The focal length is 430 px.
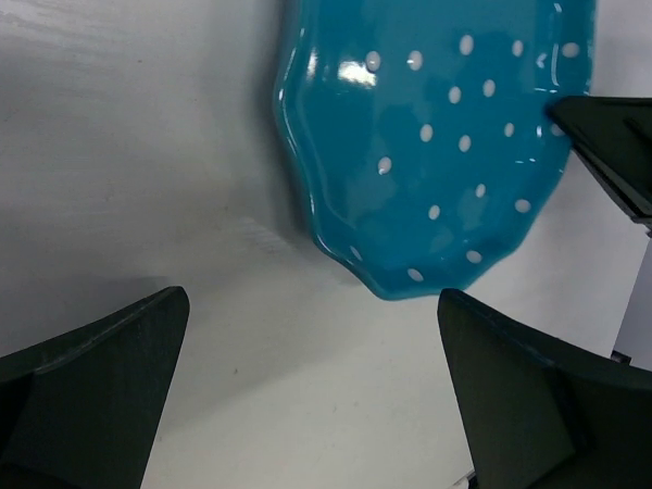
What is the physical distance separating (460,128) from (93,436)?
0.625ft

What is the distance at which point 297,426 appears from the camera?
21.9 cm

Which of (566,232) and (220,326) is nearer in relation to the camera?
(220,326)

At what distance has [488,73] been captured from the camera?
20.6cm

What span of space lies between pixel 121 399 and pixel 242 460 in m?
0.120

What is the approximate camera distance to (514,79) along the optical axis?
0.219 metres

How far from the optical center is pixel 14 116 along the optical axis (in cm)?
11.2

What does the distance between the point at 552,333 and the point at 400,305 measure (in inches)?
9.99

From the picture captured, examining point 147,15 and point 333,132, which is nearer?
point 147,15

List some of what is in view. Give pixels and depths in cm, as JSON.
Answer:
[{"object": "plate", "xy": [441, 143], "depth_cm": 20.2}]

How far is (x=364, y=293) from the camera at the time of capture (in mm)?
220

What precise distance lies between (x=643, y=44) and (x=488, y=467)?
1.292 feet

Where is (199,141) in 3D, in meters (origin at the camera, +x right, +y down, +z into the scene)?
(-0.043, -0.035, 0.144)

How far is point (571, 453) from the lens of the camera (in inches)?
2.75

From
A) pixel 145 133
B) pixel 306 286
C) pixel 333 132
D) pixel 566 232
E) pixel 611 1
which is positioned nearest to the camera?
pixel 145 133

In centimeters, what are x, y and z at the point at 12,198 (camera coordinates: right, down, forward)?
(-8.7, -1.3, 11.6)

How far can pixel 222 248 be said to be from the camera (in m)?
0.161

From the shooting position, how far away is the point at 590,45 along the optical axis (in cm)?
22.4
